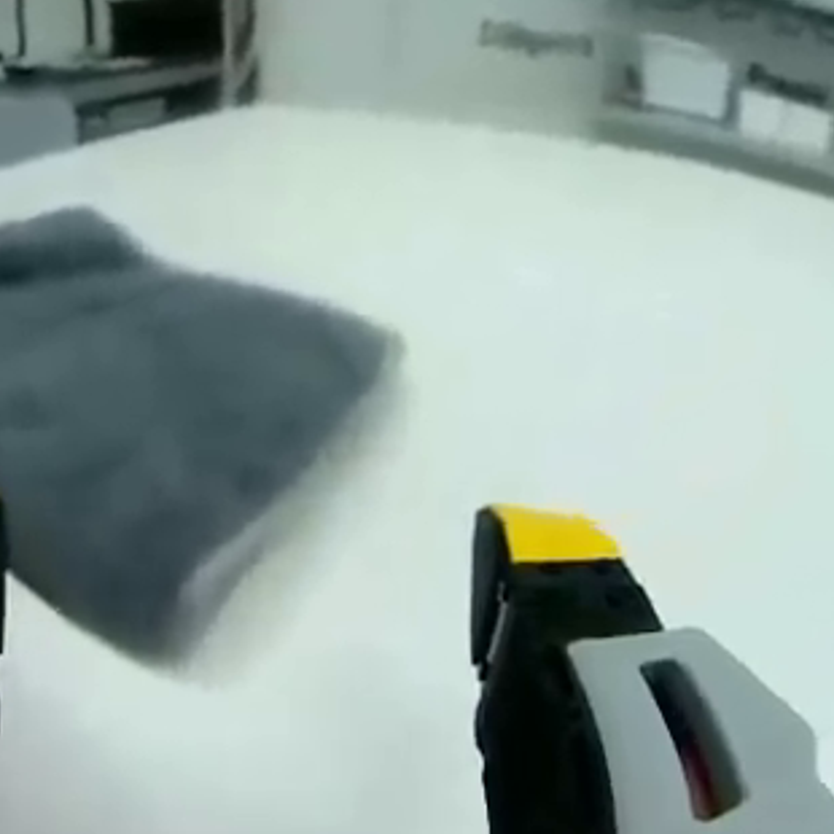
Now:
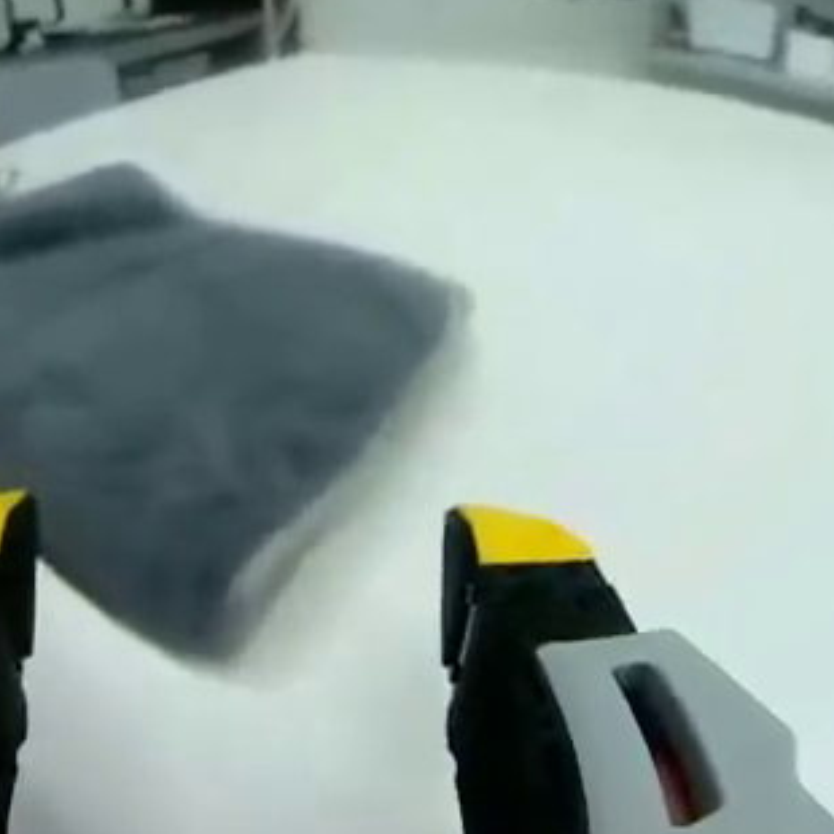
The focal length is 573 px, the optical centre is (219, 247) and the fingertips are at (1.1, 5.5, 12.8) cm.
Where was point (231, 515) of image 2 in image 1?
[180, 532]
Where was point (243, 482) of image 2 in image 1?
[191, 503]
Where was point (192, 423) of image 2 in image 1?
[146, 448]
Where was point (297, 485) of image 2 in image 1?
[239, 507]
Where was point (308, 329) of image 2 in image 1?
[253, 369]
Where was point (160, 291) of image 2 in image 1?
[117, 330]
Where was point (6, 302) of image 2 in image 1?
out of view
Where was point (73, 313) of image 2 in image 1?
[36, 345]
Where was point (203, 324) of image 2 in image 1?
[157, 361]
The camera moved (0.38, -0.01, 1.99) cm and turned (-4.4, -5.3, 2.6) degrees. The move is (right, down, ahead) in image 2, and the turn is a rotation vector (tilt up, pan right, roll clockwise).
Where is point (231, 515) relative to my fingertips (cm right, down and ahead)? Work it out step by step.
Match in image 1: (180, 532)
Lens distortion: too large to triangulate
Estimated depth ≈ 14.5 cm
Right of the camera ≈ 0.3 cm
Down from the camera ≈ 7.4 cm
From the fingertips = (right, down, depth) - fingertips = (0.3, 7.4, 14.5) - (1.1, 5.5, 12.8) = (-0.8, 1.9, 1.7) cm
If I closed now, would that point be between the fingertips? no
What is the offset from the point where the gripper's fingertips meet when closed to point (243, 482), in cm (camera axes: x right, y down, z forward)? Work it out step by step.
Match in image 1: (191, 503)
Lens distortion: too large to triangulate
Estimated depth ≈ 15.6 cm
Right of the camera ≈ 0.7 cm
Down from the camera ≈ 6.8 cm
From the fingertips = (right, down, depth) - fingertips = (0.7, 6.8, 15.6) - (1.1, 5.5, 12.8) = (-0.4, 1.3, 2.8) cm
If I closed now, would that point be between the fingertips? no
